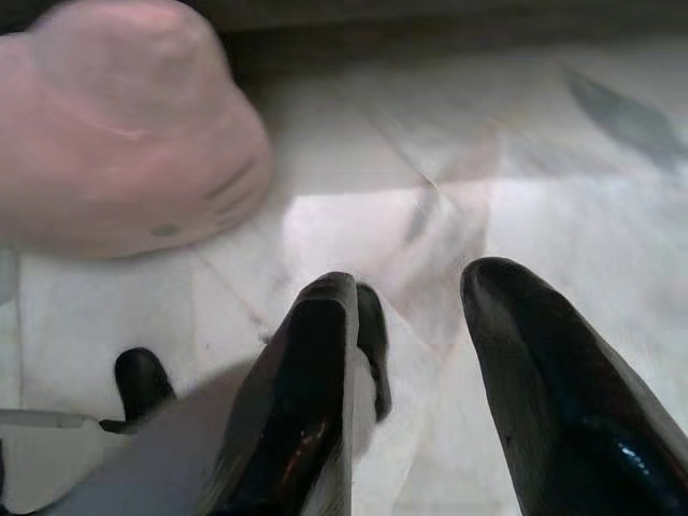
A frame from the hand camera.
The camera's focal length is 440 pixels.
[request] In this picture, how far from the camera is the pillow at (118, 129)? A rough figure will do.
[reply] 369 mm
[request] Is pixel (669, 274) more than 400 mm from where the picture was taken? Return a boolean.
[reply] true
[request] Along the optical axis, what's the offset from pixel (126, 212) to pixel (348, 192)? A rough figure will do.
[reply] 198 mm
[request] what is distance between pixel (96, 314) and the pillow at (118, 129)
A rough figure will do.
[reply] 385 mm
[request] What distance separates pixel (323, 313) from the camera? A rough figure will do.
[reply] 73 mm
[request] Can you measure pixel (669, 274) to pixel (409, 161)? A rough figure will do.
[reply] 414 mm
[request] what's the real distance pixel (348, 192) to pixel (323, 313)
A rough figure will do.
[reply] 585 mm
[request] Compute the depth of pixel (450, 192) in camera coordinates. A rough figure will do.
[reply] 644 mm
